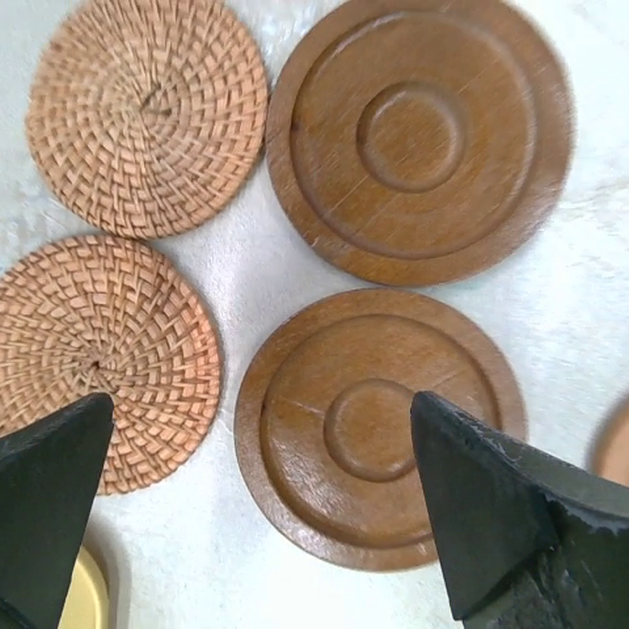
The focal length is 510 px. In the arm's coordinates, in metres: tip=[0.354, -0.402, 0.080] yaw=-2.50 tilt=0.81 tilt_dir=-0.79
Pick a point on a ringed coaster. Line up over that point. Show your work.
Ringed coaster: at (419, 125)
Where the gripper would land: (284, 379)
Offset right in the image ≈ 0.051 m
Offset up in the image ≈ 0.095 m
Image right, in the arm's axes = (cos(yaw), sin(yaw)) = (cos(-2.50), sin(-2.50)) = (-0.801, -0.598)
Image up, in the arm's axes = (-sin(yaw), cos(yaw)) = (0.598, -0.801)
Move = offset right · image right + offset up · image up = 0.051 · (-0.801, -0.598) + 0.095 · (0.598, -0.801) = (0.016, -0.107) m
New position = tip + move = (0.354, -0.402) + (0.016, -0.107) = (0.370, -0.509) m
Distance to move = √(0.016² + (-0.107)²) = 0.108 m
Lined up before the move (within 0.02 m)? 0.108 ≥ 0.02, so no
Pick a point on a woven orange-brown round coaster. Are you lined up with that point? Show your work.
Woven orange-brown round coaster: at (93, 313)
Where the gripper would land: (284, 379)
Offset right in the image ≈ -0.079 m
Offset up in the image ≈ 0.025 m
Image right, in the arm's axes = (cos(yaw), sin(yaw)) = (cos(-2.50), sin(-2.50)) = (-0.801, -0.598)
Image up, in the arm's axes = (-sin(yaw), cos(yaw)) = (0.598, -0.801)
Move = offset right · image right + offset up · image up = -0.079 · (-0.801, -0.598) + 0.025 · (0.598, -0.801) = (0.078, 0.027) m
New position = tip + move = (0.354, -0.402) + (0.078, 0.027) = (0.432, -0.375) m
Distance to move = √(0.078² + 0.027²) = 0.083 m
Lined up (within 0.02 m)? 0.083 ≥ 0.02, so no
